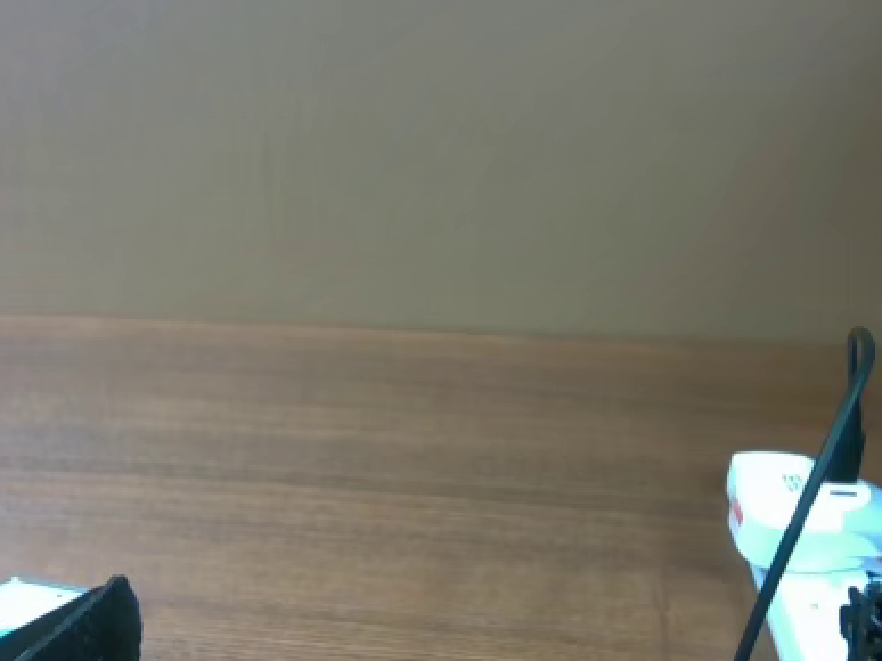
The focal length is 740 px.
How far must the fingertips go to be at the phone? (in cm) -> 34.2 cm
